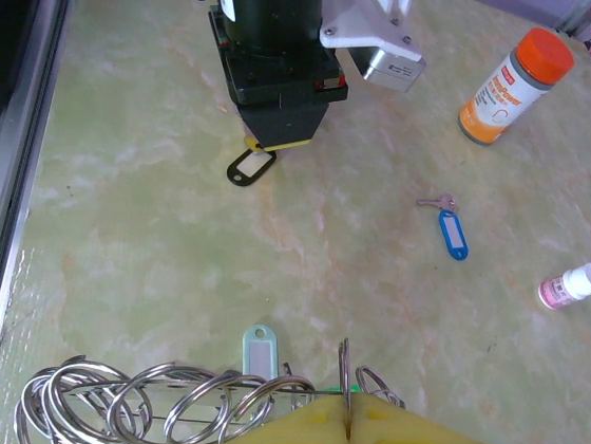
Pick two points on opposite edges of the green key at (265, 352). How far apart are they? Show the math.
True size ≈ 2.2 cm
Edges: (243, 352), (278, 352)
Size in the image = 278 - 243 = 35 px
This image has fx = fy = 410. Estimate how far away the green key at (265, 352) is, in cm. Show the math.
Depth = focal length * true size / size in the image = 410 * 2.2 / 35 = 25.8 cm
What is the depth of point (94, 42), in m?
0.31
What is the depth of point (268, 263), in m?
0.29
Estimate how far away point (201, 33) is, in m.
0.36
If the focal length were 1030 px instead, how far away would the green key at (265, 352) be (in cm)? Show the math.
Depth = focal length * true size / size in the image = 1030 * 2.2 / 35 = 64.7 cm
